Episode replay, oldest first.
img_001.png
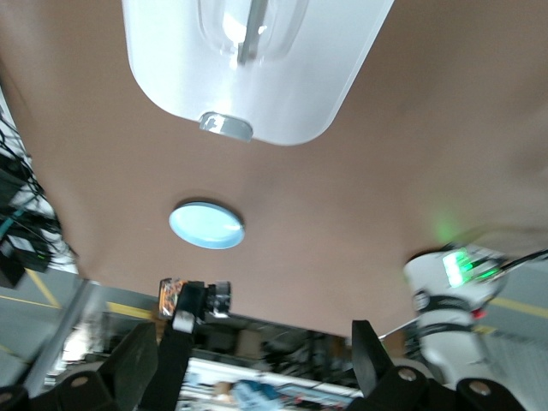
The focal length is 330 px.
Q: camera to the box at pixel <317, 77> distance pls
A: 35.7 cm
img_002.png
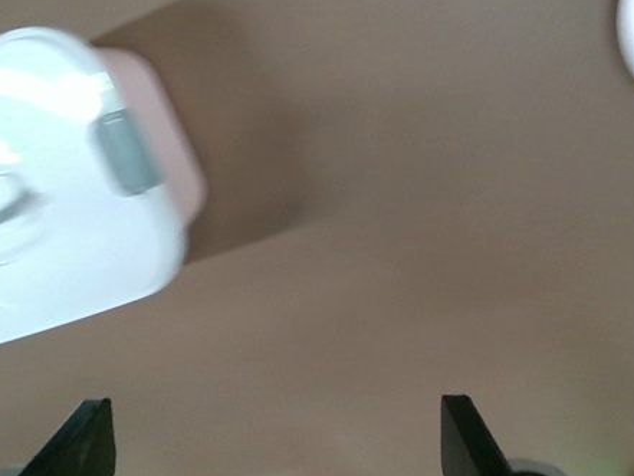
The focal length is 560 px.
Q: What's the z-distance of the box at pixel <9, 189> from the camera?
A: 47.3 cm
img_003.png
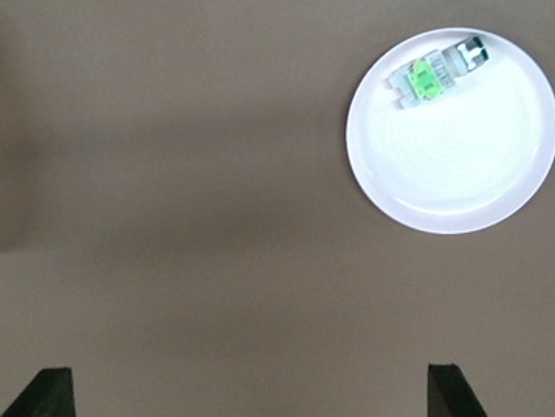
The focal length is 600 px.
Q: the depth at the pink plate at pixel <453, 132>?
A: 53.6 cm
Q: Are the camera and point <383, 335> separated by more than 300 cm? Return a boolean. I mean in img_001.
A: False
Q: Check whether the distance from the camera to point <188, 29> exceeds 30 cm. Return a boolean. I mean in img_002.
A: True
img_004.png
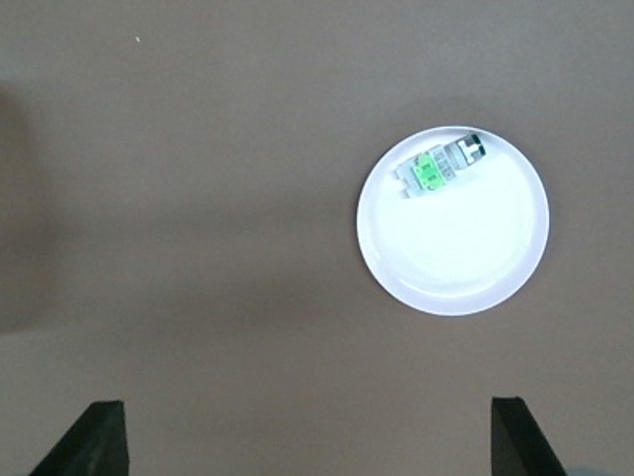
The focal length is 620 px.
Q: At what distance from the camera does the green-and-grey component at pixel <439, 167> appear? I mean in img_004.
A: 56.9 cm
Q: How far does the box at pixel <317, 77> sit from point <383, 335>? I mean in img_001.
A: 127.8 cm
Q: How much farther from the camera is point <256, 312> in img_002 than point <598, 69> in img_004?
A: 9.0 cm
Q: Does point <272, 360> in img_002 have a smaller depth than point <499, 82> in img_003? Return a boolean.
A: False
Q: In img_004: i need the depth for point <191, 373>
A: 66.2 cm
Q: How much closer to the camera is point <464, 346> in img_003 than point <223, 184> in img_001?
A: 14.4 cm
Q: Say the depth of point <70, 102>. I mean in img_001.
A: 60.8 cm
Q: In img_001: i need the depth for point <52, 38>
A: 51.4 cm
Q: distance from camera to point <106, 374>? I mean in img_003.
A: 65.6 cm
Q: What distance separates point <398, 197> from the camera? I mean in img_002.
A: 57.2 cm
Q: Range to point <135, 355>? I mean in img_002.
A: 71.4 cm
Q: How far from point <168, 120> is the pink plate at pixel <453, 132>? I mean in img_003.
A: 26.5 cm
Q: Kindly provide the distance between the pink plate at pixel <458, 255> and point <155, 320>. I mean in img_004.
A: 31.5 cm
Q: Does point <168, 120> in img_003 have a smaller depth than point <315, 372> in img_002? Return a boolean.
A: True
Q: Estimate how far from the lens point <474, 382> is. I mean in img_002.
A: 64.4 cm
